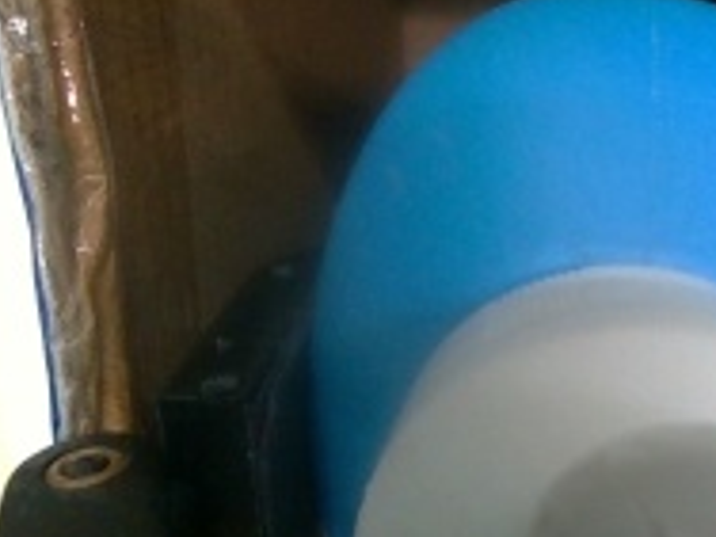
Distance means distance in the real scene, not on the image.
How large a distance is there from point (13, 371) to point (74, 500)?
0.784 feet

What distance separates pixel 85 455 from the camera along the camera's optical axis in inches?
3.03

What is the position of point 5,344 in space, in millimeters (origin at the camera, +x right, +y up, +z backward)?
(-116, -25, -298)

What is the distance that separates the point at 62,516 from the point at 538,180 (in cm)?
4.8

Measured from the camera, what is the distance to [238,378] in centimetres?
7.9

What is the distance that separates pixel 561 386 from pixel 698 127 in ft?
0.10

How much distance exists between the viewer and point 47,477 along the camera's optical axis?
0.243ft

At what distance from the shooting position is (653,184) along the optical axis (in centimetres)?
7.1

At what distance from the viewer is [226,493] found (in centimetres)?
7.7

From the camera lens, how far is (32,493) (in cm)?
7.2

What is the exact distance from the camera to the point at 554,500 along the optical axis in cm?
5.5

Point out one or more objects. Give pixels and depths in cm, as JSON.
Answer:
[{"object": "white cap", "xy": [649, 497], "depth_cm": 5.3}, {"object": "blue bottle", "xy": [611, 211], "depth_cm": 7.1}]

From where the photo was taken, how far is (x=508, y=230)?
73 mm

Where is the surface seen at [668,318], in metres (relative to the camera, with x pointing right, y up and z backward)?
(0.024, -0.004, -0.060)
